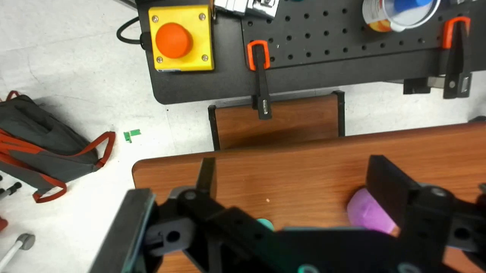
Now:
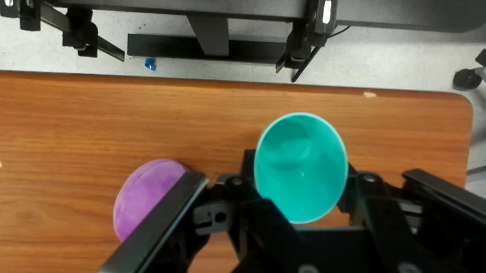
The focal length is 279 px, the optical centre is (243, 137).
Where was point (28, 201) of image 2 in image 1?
[285, 217]
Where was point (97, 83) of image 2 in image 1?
[321, 148]
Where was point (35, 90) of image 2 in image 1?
[285, 158]
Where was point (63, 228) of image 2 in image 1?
hidden
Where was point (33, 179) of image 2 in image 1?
[288, 205]
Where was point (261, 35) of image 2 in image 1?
hidden
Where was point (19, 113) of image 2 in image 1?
[277, 172]
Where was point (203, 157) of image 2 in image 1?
hidden
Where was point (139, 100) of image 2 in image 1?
[346, 153]
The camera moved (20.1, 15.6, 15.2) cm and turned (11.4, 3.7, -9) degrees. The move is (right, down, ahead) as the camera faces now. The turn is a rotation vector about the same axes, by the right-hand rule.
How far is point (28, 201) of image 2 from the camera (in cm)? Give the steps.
Same point in image 1: (285, 217)
Lens distortion: small
Without the rotation = (285, 217) rotated by (-11.4, -3.7, 9) degrees = (251, 285)
Shift in x = 251 - 28 = 223 px
Pixels from centre = 251 - 243 = 8 px
Depth = (focal length * move right - pixels from centre * move ahead) / shift = (279 * 20.1 - 8 * 15.2) / 223 = (5607.9 - 121.6) / 223 = 5486.3 / 223 = 24.6 cm
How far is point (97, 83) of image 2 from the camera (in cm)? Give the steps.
Same point in image 1: (321, 148)
Lens distortion: small
Without the rotation = (321, 148) rotated by (-11.4, -3.7, 9) degrees = (297, 215)
Shift in x = 297 - 97 = 200 px
Pixels from centre = 297 - 243 = 54 px
Depth = (focal length * move right - pixels from centre * move ahead) / shift = (279 * 20.1 - 54 * 15.2) / 200 = (5607.9 - 820.8) / 200 = 4787.1 / 200 = 23.9 cm
